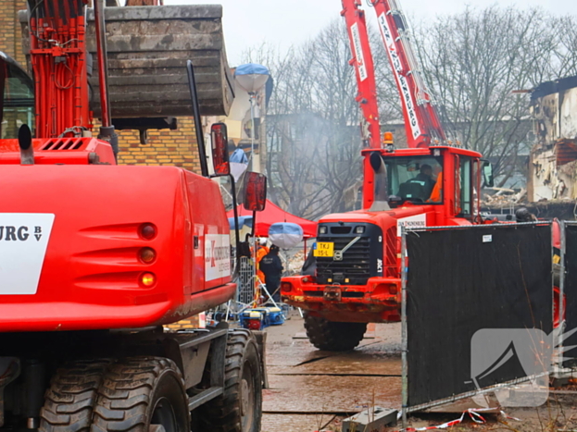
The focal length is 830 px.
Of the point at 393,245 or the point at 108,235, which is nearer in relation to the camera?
the point at 108,235

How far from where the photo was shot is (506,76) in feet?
134

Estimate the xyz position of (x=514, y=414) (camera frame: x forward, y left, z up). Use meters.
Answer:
(8.01, -2.20, -1.93)

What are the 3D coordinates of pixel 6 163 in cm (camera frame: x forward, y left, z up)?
(453, 154, 29)

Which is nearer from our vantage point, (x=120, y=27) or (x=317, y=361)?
(x=120, y=27)

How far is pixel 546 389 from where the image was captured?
879 centimetres

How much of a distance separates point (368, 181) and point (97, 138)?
29.0ft

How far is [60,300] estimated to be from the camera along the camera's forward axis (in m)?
4.12

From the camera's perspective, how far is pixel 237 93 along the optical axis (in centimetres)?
3920

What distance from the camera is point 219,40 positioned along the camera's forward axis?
6.98 metres

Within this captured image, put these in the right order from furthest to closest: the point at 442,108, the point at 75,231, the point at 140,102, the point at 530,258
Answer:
the point at 442,108 → the point at 530,258 → the point at 140,102 → the point at 75,231

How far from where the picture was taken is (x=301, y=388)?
32.8 ft

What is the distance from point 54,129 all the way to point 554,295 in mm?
7044

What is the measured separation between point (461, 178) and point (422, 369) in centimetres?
635

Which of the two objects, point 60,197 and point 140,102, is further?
point 140,102

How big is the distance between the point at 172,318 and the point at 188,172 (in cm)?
90

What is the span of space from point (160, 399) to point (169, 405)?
0.20 metres

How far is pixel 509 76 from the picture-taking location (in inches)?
1620

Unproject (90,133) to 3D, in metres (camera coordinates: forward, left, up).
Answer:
(5.37, 1.29, 0.54)

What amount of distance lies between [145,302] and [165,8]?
11.6ft

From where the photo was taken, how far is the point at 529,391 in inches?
348

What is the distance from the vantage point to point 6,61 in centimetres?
549

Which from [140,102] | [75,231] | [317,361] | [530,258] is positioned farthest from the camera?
[317,361]
